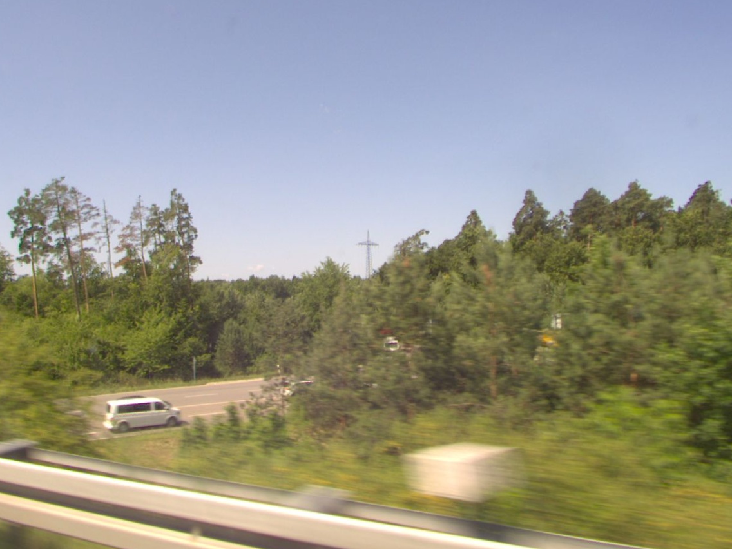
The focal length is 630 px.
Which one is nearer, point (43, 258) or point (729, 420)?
point (729, 420)

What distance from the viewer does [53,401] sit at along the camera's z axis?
31.4 feet

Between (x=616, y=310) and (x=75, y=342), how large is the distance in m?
57.1

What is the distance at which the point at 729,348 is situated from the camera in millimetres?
18188

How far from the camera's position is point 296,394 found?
90.3 feet

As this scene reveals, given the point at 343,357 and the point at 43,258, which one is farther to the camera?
the point at 43,258

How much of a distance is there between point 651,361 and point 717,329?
9.44ft

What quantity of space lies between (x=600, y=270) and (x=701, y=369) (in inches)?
408

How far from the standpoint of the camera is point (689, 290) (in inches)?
865

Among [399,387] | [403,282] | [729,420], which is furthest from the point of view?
[403,282]

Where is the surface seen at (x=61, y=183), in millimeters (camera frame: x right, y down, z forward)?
(-36901, -10598, 73509)

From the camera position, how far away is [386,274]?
2358 cm

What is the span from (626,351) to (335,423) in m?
12.4

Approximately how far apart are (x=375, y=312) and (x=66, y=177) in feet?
211

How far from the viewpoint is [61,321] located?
6924cm

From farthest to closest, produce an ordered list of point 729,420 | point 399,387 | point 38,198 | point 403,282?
1. point 38,198
2. point 403,282
3. point 399,387
4. point 729,420

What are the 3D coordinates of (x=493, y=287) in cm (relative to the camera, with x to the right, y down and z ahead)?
(483, 49, 2514)

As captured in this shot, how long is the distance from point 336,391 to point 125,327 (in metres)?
58.1

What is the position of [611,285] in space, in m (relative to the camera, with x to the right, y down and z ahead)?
(9.47, 0.48, 26.11)

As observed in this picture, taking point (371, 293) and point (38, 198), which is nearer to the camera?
point (371, 293)

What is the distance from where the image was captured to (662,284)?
22.0 metres

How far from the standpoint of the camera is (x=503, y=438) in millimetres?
22632

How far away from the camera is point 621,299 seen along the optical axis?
24806 millimetres
